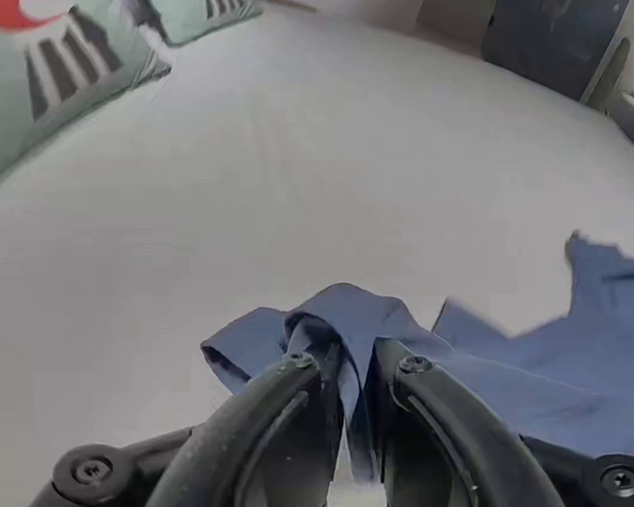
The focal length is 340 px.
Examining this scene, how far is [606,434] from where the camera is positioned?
219 mm

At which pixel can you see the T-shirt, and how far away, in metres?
(600, 374), 0.271 metres

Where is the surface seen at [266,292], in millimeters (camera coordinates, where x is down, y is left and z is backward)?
(37, 47, -323)

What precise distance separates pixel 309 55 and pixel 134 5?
491 mm

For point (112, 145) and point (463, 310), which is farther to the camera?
point (112, 145)

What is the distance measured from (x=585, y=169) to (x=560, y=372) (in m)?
0.597

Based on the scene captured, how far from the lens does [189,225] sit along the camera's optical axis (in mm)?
356

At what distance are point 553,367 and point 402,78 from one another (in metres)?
0.697

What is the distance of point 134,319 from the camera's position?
0.282 m

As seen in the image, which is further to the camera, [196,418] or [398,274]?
[398,274]

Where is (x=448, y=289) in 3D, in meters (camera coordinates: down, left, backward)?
(0.042, -0.140, -0.353)

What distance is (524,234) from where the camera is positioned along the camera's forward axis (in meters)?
0.430

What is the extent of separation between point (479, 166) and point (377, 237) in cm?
28.1

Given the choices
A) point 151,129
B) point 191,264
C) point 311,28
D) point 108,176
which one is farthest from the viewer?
point 311,28

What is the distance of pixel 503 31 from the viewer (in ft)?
6.673

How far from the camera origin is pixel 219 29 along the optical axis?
752mm

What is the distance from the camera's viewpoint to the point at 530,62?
214.8 centimetres

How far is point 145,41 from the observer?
0.505 meters
